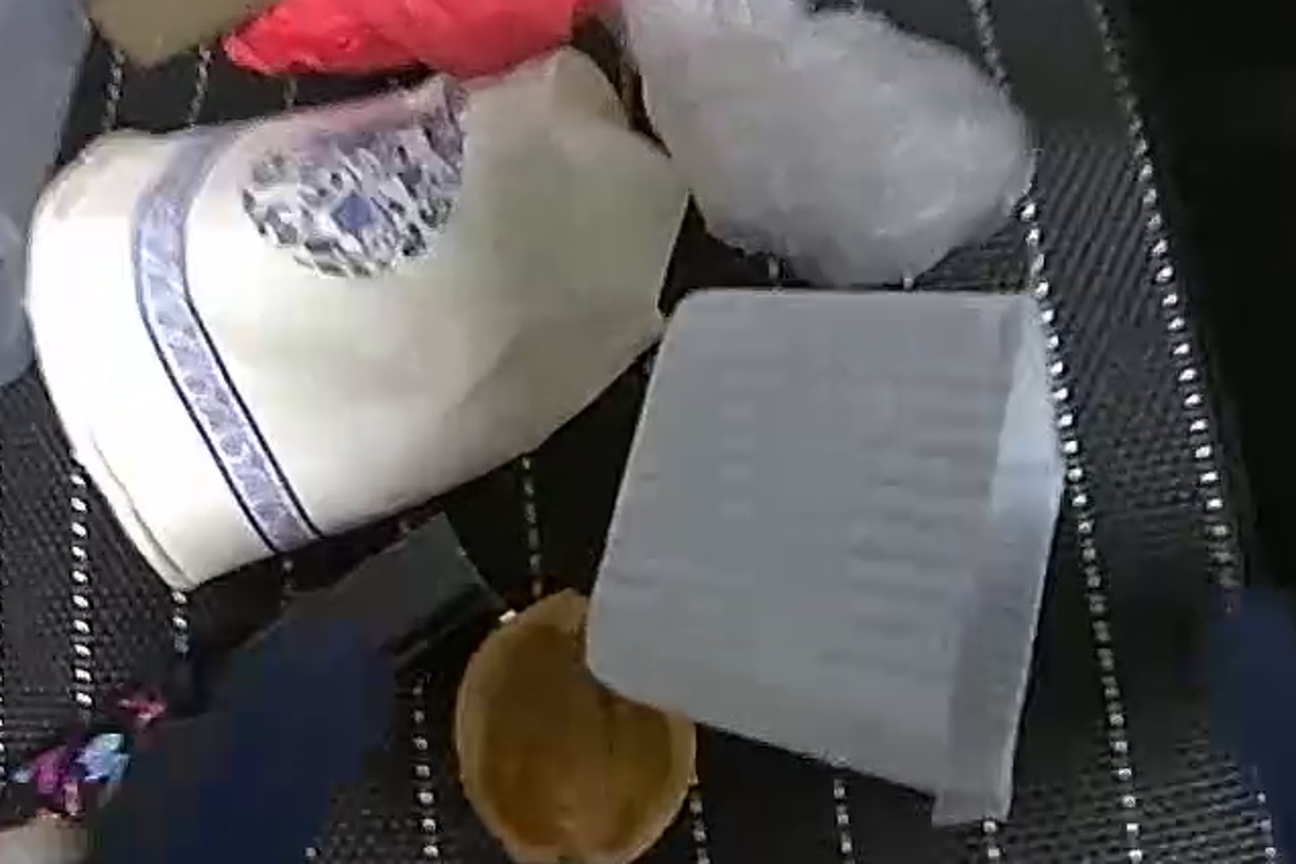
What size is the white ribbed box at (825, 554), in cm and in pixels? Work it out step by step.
Actual size ≈ 4.2 cm
Opposite edges: (793, 748), (870, 291)
Size in the image = √((870 − 793)² + (748 − 291)²) = 463 px
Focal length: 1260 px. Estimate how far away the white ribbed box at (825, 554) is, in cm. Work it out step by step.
Depth = focal length × actual size / size in the image = 1260 × 4.2 / 463 = 11.4 cm
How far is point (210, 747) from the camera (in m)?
0.083
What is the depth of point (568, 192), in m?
0.163
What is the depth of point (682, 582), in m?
0.112
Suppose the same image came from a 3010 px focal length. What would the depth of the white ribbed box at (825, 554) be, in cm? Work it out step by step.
Depth = focal length × actual size / size in the image = 3010 × 4.2 / 463 = 27.3 cm
